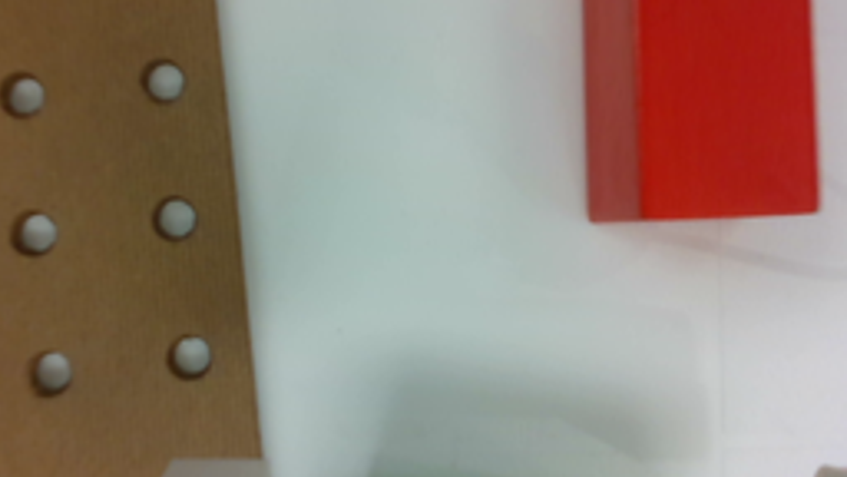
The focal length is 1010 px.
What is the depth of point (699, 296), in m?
0.158
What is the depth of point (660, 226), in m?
0.158
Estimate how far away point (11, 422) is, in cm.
15.3
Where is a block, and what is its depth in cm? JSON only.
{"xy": [703, 124], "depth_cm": 13.1}
